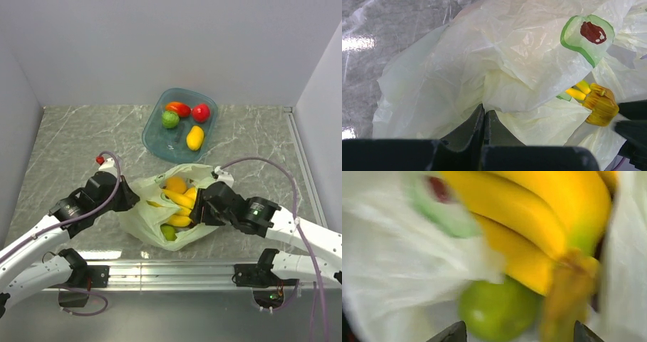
For alignment with the round green fruit at (x=498, y=310), is a rightward move of the end effector required?
A) No
B) Yes
=> A) No
Give the along-axis distance from the fingertip plane to the round green fruit at (x=498, y=310).
A) 5.0 centimeters
B) 13.1 centimeters
C) 8.1 centimeters
D) 3.1 centimeters
=> C) 8.1 centimeters
